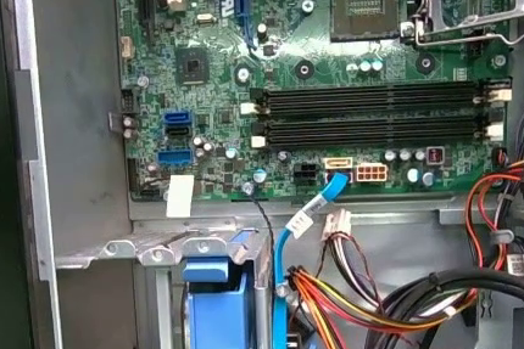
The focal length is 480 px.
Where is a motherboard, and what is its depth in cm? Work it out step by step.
Location: (274, 73)
Edge pixels: (120, 74), (509, 70)
Span in pixels = √((509 − 120)² + (74 − 70)²) = 389 px
True span ≈ 24.7 cm
Depth = focal length × true span ÷ span in pixels = 480 × 24.7 ÷ 389 = 30.5 cm
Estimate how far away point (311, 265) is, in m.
0.33
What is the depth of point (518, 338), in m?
0.27
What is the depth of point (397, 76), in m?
0.30
